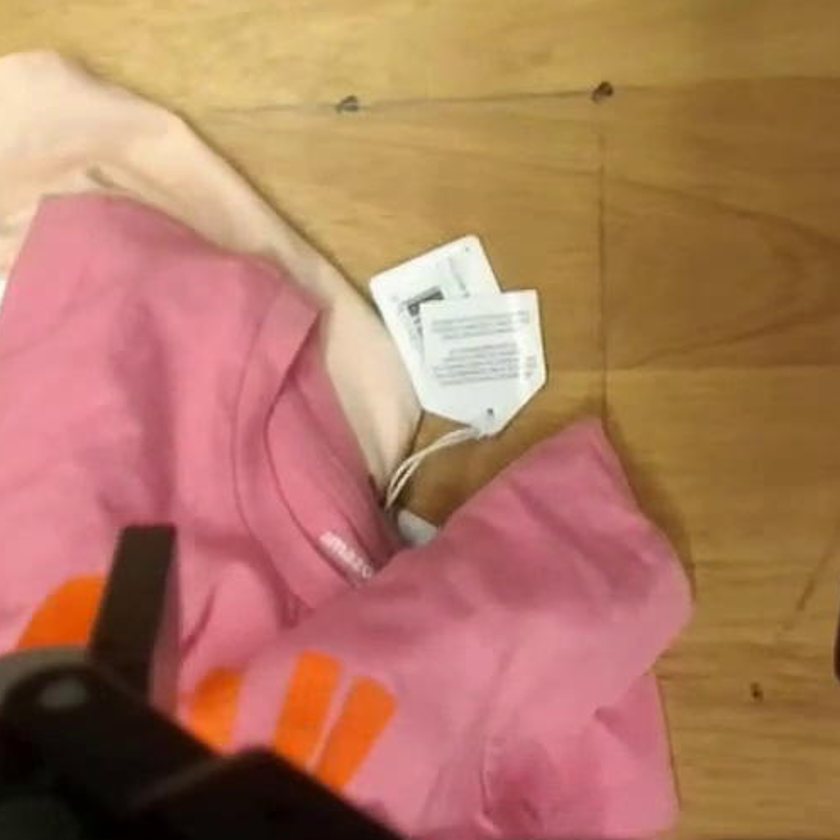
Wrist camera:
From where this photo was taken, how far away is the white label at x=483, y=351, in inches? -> ~13.5 in
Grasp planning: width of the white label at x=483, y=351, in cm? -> ~3.3 cm
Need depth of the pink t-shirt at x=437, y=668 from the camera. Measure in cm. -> ~28.3 cm
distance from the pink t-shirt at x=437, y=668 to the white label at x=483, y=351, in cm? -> ~9.8 cm
